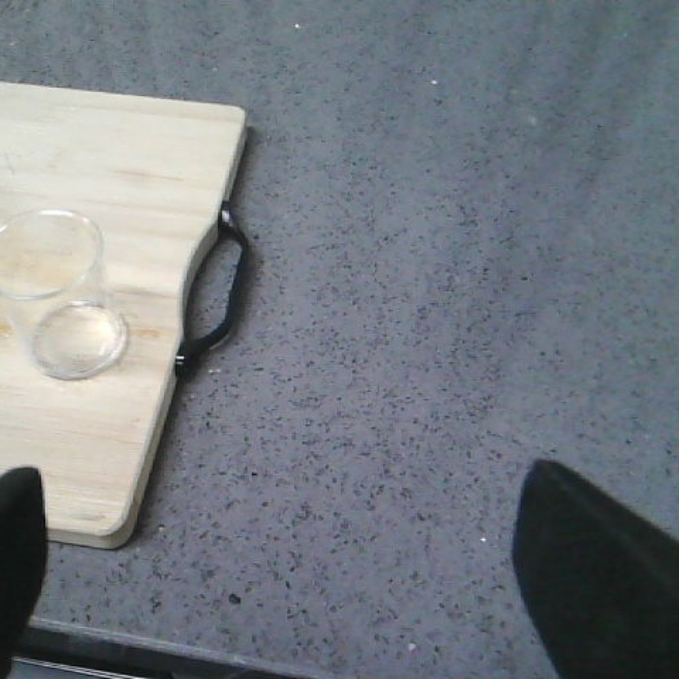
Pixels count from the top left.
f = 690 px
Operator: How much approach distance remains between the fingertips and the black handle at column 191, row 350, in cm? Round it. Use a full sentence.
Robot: Measured along the approach axis, the fingertips are short of the black handle at column 191, row 350 by 20 centimetres.
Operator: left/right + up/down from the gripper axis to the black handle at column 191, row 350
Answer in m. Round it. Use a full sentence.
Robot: It's 0.04 metres to the left and 0.05 metres down in the gripper's frame.
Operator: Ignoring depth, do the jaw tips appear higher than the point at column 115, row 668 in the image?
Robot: Yes.
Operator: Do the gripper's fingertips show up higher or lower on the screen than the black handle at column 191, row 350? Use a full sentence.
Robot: In the picture, the gripper's fingertips appear lower than the black handle at column 191, row 350.
